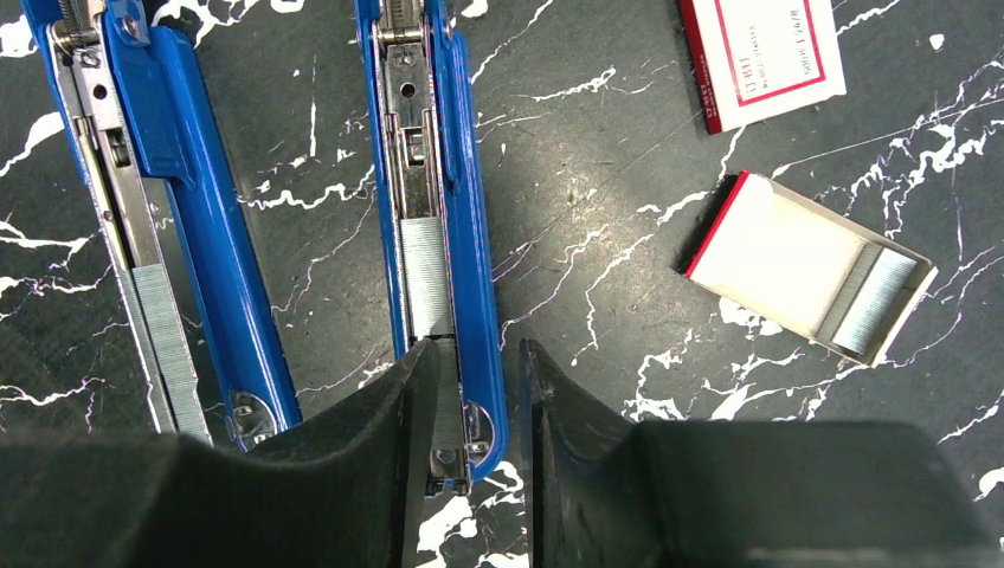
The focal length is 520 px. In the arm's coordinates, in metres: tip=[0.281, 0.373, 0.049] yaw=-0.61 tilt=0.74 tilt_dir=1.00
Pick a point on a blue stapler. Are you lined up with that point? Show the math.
Blue stapler: at (120, 64)
Going straight down, the gripper lands at: (480, 333)
Error right in the picture ≈ -0.097 m
Error up in the picture ≈ 0.081 m
Picture right, in the arm's axes = (cos(yaw), sin(yaw)) = (cos(-0.61), sin(-0.61)) = (0.820, -0.573)
Picture up, in the arm's axes = (-sin(yaw), cos(yaw)) = (0.573, 0.820)
Move = error right × picture right + error up × picture up = -0.097 × (0.820, -0.573) + 0.081 × (0.573, 0.820) = (-0.033, 0.122) m
New position = tip + move = (0.281, 0.373) + (-0.033, 0.122) = (0.248, 0.495) m
Length of the move = √((-0.033)² + 0.122²) = 0.126 m
Lined up (within 0.02 m)? 0.126 ≥ 0.02, so no
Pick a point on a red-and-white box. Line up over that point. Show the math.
Red-and-white box: at (765, 50)
Going straight down, the gripper lands at: (480, 333)
Error right in the picture ≈ 0.087 m
Error up in the picture ≈ 0.087 m
Picture right, in the arm's axes = (cos(yaw), sin(yaw)) = (cos(-0.61), sin(-0.61)) = (0.820, -0.573)
Picture up, in the arm's axes = (-sin(yaw), cos(yaw)) = (0.573, 0.820)
Move = error right × picture right + error up × picture up = 0.087 × (0.820, -0.573) + 0.087 × (0.573, 0.820) = (0.121, 0.021) m
New position = tip + move = (0.281, 0.373) + (0.121, 0.021) = (0.402, 0.394) m
Length of the move = √(0.121² + 0.021²) = 0.123 m
Lined up before the move (within 0.02 m)? 0.123 ≥ 0.02, so no
